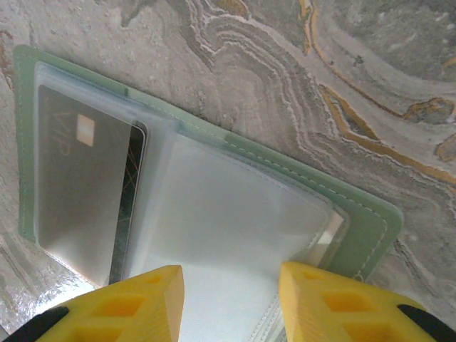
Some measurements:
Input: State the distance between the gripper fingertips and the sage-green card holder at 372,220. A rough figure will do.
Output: 2 in
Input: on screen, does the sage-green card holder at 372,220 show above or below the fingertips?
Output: above
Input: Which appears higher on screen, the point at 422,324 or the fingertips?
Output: the fingertips
